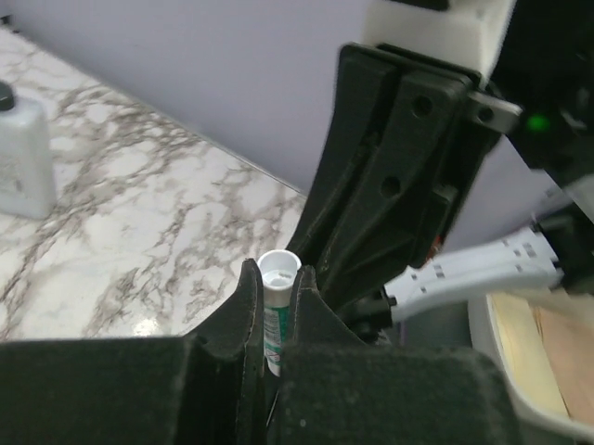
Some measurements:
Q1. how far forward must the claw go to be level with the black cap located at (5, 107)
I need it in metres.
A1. 0.238 m.

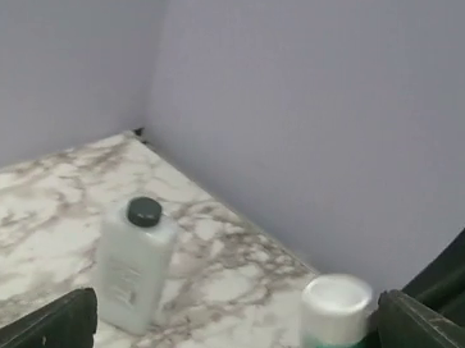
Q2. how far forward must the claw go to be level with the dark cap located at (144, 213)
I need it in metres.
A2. 0.268 m.

